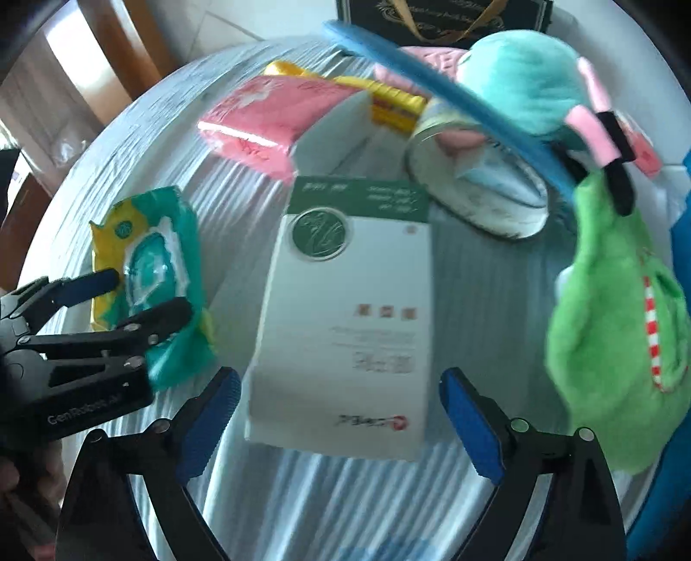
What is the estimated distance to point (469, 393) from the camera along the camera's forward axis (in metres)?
0.086

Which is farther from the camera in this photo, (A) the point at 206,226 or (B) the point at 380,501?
(A) the point at 206,226

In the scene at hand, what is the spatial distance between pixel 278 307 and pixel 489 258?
12.2cm

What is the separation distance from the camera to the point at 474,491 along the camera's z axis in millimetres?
99

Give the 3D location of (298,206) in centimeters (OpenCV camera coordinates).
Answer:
(-2.1, -4.3, 12.6)

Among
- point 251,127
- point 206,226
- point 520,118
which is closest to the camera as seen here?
point 520,118

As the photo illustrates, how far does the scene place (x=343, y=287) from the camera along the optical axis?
4.35 inches

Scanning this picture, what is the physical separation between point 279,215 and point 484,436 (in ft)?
0.528

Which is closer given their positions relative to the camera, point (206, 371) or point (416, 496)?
point (416, 496)

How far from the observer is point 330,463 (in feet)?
0.374

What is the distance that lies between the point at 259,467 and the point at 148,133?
15.97 inches

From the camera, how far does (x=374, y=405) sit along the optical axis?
9.4 cm

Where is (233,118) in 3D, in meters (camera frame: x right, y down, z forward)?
(-0.074, -0.121, 0.144)

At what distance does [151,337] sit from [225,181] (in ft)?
0.443

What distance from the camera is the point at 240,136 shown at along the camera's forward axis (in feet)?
0.463

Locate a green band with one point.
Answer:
(360, 198)

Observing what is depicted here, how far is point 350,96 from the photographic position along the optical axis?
13.9 cm

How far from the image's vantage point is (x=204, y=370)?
13.5 centimetres
